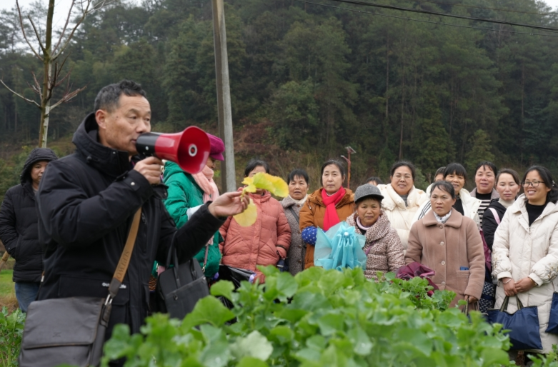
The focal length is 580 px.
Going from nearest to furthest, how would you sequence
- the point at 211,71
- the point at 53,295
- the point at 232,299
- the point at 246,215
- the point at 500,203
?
the point at 232,299, the point at 53,295, the point at 246,215, the point at 500,203, the point at 211,71

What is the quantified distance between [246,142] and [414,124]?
564 inches

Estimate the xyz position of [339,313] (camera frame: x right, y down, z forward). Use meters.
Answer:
(0.14, 0.31, 1.38)

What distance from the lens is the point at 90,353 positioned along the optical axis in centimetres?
209

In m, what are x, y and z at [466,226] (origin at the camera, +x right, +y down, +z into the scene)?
(1.63, 0.37, 5.04)

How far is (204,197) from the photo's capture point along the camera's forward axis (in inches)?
169

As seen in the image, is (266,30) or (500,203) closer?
(500,203)

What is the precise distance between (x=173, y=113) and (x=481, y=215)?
4817cm

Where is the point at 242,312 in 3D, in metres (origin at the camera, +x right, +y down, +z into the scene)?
(-0.10, 0.35, 1.56)

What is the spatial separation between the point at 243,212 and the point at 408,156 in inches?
1835

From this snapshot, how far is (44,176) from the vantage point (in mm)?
2217

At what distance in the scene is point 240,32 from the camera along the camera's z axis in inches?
2071

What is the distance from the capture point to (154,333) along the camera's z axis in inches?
46.4

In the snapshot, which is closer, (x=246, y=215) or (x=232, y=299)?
(x=232, y=299)

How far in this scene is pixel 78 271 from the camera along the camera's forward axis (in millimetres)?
2168

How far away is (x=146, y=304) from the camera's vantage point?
234 centimetres

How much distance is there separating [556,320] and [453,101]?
1957 inches

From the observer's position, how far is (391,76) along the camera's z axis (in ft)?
172

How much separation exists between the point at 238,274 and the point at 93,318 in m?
2.21

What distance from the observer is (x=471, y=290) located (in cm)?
480

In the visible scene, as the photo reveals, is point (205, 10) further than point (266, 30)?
Yes

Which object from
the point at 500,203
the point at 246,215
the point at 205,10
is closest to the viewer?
the point at 246,215

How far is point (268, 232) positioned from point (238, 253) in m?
0.37
